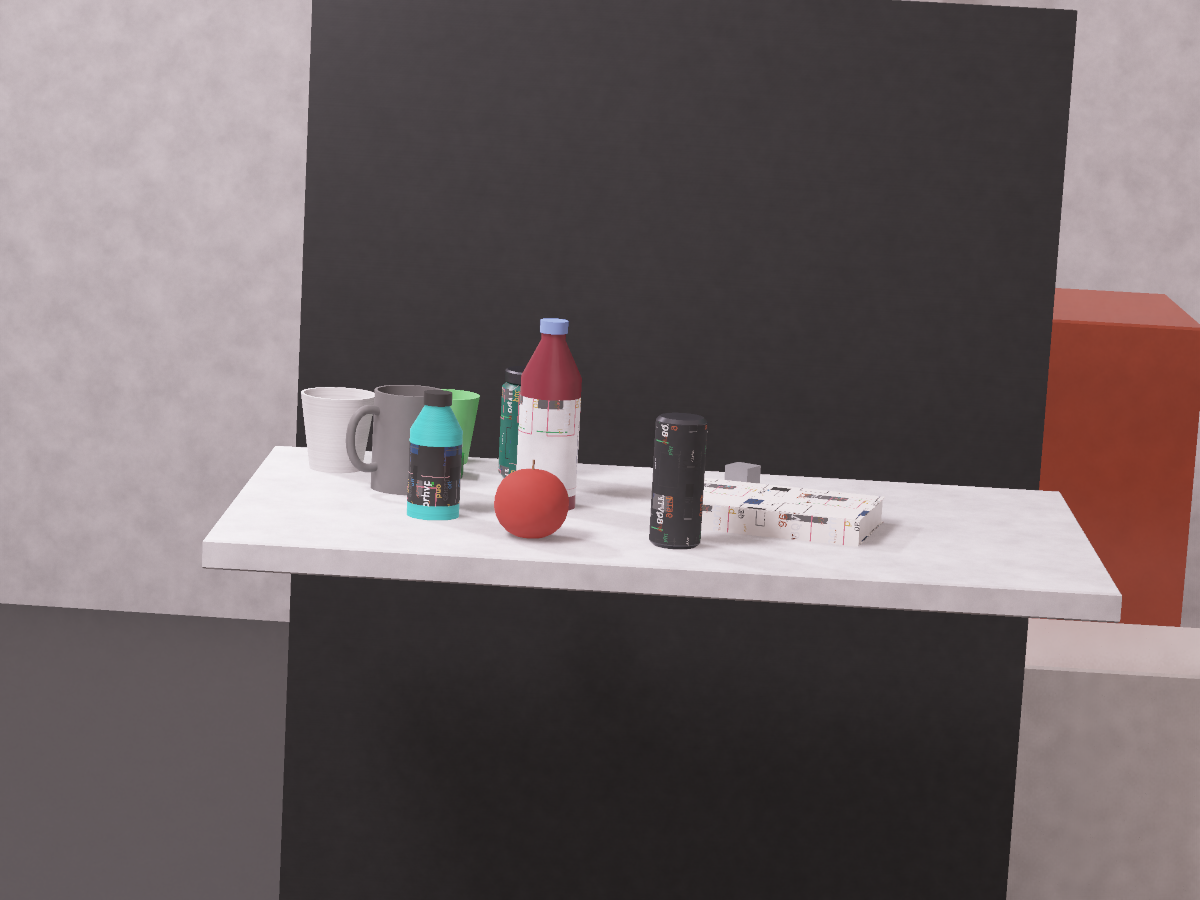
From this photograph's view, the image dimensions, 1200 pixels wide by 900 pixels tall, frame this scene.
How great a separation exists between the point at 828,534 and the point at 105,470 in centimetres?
323.7

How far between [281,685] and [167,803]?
0.782 m

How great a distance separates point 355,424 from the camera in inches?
132.52

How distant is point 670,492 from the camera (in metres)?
3.165

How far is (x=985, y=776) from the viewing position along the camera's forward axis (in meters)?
3.970

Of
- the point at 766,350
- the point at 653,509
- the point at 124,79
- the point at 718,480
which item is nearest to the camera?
the point at 653,509

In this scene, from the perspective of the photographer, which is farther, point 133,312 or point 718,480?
point 133,312

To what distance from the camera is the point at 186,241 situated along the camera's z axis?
615.1 centimetres

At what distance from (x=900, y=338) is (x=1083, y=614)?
0.848 m

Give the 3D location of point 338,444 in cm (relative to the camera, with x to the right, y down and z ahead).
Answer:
(-29.2, -0.6, 347.2)

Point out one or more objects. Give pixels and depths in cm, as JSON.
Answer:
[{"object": "cup", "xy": [333, 425], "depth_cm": 346.5}, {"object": "bottle", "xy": [551, 408], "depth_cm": 331.3}]

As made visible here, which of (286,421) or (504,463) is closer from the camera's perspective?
(504,463)

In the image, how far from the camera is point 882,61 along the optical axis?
12.514 ft

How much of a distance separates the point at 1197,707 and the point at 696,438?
1.409 meters

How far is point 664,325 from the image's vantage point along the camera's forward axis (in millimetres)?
3880

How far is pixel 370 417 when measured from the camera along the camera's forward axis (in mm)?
3492

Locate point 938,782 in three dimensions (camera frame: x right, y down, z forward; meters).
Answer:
(0.432, 0.424, 3.973)

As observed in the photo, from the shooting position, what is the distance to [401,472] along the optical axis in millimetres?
3376
